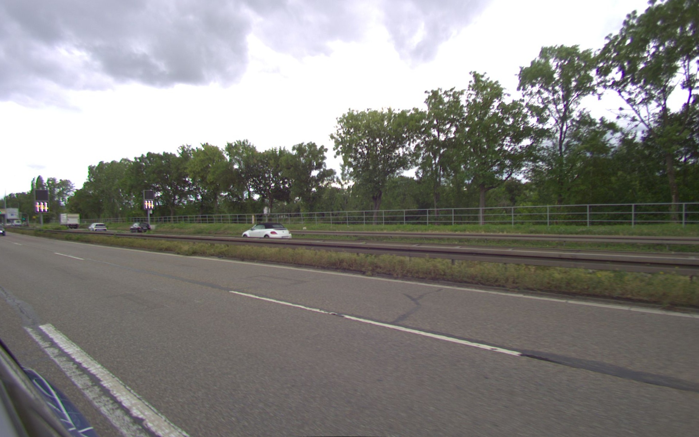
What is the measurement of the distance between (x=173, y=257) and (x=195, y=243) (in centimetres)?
306

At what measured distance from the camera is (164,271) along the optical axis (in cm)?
1130

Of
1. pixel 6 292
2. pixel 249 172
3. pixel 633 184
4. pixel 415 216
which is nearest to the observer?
pixel 6 292

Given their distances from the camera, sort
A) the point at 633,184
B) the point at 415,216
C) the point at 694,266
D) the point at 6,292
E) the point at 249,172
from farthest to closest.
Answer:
the point at 249,172 > the point at 415,216 > the point at 633,184 > the point at 6,292 > the point at 694,266

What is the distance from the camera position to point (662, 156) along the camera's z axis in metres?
24.5

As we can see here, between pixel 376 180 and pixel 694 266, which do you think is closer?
pixel 694 266

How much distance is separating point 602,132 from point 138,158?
68.8 meters

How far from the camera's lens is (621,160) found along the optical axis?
26606mm

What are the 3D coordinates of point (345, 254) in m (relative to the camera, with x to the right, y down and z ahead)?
(0.05, 1.08, 11.01)

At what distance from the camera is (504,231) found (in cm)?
2202

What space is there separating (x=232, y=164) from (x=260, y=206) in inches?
262

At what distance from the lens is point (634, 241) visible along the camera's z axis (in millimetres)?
17116

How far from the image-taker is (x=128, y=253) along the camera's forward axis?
736 inches

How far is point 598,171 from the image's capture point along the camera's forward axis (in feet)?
93.0

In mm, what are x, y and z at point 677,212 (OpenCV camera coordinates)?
(19262, -288, 20999)

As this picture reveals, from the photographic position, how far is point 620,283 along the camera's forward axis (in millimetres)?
6649

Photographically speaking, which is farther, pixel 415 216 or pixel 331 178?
pixel 331 178

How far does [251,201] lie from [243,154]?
6.32 meters

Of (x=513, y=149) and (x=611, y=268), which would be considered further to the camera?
(x=513, y=149)

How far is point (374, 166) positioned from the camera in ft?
119

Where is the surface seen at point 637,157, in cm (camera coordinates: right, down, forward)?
(2171, -433, 2690)

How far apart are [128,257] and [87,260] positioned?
160 centimetres

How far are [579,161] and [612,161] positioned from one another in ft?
8.66
